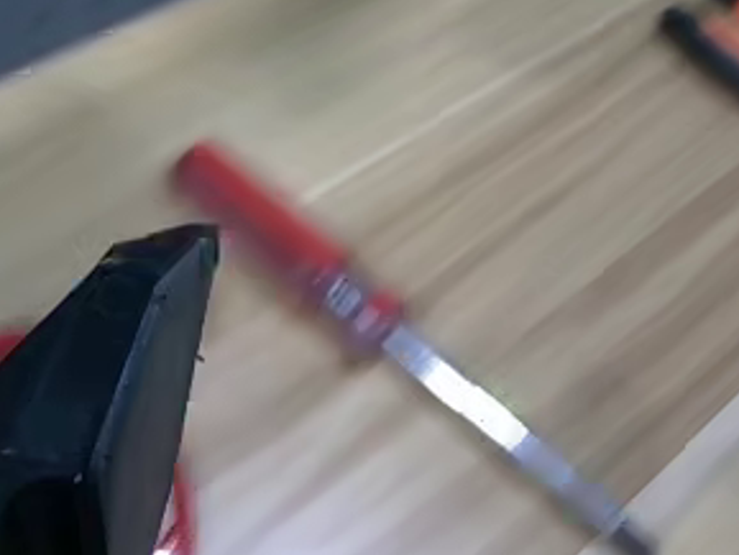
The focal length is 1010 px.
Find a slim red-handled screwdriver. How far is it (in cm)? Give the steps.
Location: (295, 251)
Edges: (186, 152), (597, 533)
Size in the image = √((597 - 186)² + (533 - 152)²) = 560 px
Actual size ≈ 16.1 cm
Distance from the camera = focal length · actual size / size in the image = 1010 · 16.1 / 560 = 29.0 cm
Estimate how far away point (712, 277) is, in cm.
32.5
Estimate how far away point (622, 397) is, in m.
0.296
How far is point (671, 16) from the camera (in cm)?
38.8
